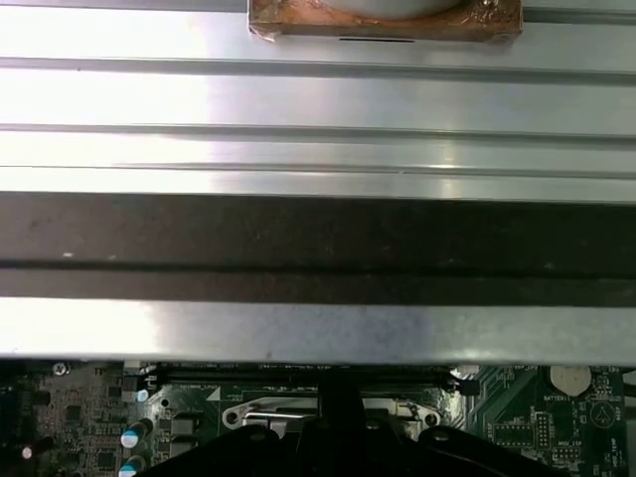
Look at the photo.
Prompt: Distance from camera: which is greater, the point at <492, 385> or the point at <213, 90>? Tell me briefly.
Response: The point at <213, 90> is the more distant one.

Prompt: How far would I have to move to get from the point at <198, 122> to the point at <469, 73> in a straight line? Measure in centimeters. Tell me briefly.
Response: Around 16.1 centimeters.

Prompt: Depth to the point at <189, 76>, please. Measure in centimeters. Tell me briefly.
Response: It's roughly 22.7 centimeters from the lens.

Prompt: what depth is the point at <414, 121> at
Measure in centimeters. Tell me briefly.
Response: 22.8 centimeters, roughly.

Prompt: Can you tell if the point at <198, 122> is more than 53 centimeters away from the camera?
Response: no

